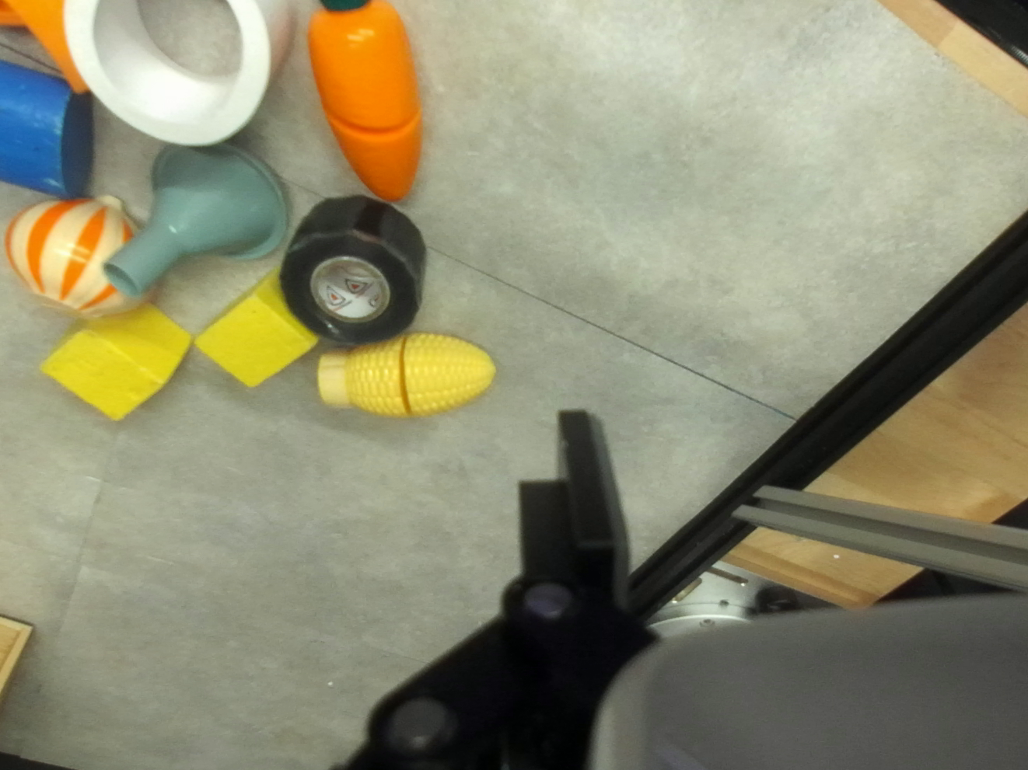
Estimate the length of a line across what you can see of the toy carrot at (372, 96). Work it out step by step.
Real size: about 3.2 cm
Edge pixels: (323, 107), (416, 87)
Apparent size = sqrt((416 - 323)^2 + (107 - 87)^2) = 95 px
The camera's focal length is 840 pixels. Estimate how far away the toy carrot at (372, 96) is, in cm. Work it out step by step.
Depth = focal length * real size / apparent size = 840 * 3.2 / 95 = 28.3 cm
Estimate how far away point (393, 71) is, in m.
0.278
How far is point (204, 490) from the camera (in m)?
0.464
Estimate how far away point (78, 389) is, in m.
0.376
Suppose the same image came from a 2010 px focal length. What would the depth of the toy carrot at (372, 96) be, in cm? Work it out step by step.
Depth = focal length * real size / apparent size = 2010 * 3.2 / 95 = 67.7 cm
